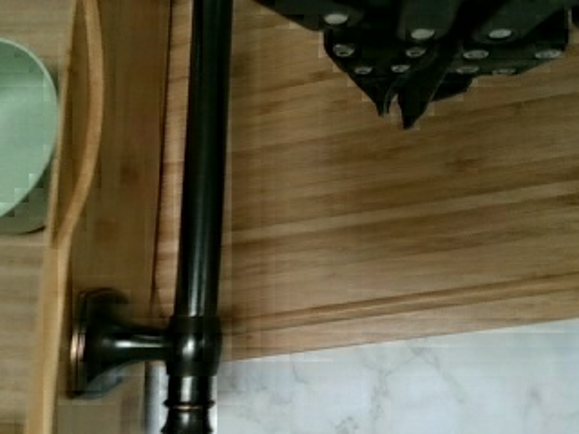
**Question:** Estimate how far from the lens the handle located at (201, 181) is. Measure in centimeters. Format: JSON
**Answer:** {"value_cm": 28.1}

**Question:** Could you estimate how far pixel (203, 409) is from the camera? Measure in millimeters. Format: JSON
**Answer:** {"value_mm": 263}

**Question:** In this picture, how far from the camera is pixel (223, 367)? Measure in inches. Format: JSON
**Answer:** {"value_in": 13.9}

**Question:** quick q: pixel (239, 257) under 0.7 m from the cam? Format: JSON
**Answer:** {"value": true}

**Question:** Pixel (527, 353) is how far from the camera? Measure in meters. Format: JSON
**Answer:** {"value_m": 0.322}

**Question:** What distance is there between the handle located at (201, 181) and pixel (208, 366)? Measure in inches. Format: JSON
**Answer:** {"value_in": 3.5}

